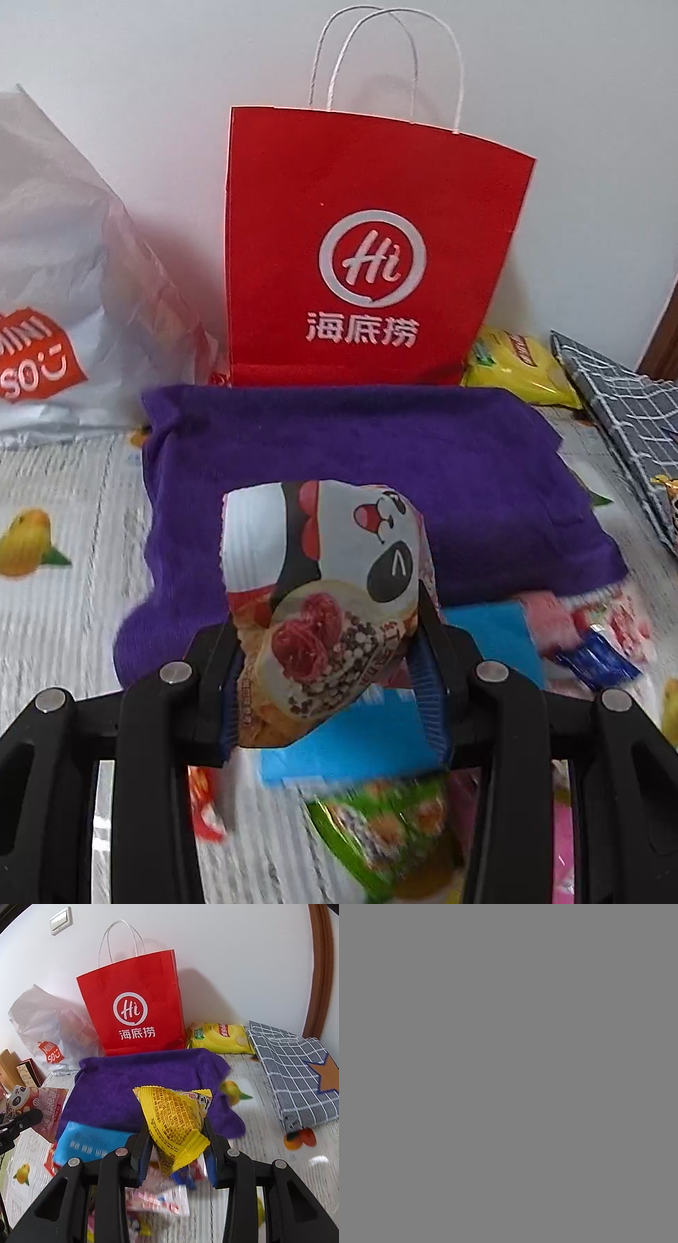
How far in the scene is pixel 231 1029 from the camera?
1.375 feet

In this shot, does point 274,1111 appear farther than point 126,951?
No

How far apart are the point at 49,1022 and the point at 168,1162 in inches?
17.21

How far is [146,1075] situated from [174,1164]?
32.0cm

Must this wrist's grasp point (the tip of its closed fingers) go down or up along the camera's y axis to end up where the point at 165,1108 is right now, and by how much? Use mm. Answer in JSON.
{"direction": "up", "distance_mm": 21}

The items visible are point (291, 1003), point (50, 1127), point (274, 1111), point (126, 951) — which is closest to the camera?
point (50, 1127)

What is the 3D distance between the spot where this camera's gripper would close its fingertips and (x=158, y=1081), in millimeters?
245

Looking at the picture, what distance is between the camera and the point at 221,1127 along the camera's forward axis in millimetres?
240

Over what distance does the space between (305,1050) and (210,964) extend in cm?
37.1

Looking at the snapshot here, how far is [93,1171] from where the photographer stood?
6.3 cm

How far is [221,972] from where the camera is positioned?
1.208ft

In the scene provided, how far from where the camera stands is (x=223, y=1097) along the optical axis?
27.1 cm

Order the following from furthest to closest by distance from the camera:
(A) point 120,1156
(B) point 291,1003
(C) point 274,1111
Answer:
(B) point 291,1003 → (C) point 274,1111 → (A) point 120,1156

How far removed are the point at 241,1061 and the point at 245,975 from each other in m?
0.257

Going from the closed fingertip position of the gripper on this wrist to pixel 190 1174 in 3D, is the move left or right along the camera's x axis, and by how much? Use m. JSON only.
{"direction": "right", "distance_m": 0.022}

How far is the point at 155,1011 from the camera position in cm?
33.6

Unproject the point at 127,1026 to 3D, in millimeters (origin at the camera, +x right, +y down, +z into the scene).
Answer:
(-104, -114, 371)

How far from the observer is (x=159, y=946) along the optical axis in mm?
333

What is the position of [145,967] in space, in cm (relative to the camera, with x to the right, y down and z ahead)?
(-5.1, -21.1, 26.7)

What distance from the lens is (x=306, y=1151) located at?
182 millimetres

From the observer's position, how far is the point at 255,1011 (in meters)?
0.430

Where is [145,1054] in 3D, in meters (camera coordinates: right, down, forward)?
(-0.062, -0.048, 0.403)

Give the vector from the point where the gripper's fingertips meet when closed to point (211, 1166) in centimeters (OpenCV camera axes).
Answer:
(1.3, 0.5, -5.7)

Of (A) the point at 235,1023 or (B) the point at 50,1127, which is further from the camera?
(A) the point at 235,1023

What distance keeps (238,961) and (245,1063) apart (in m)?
0.291

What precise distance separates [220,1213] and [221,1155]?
18.6 cm

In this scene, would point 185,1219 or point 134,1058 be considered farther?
point 134,1058
